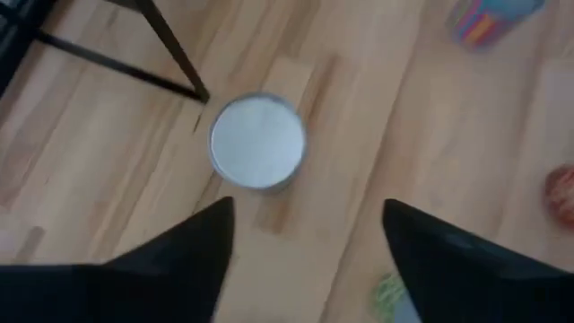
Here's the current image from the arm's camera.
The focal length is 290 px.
- Should the end effector go left or right so it's aligned with the bluish-topped can? Tell me briefly.
- Right for the bluish-topped can.
- What's the vertical misalignment between the gripper heading and the bluish-topped can, seen in the wrist cam? I need it in mm. Tell me briefly.
- You need 94 millimetres up.
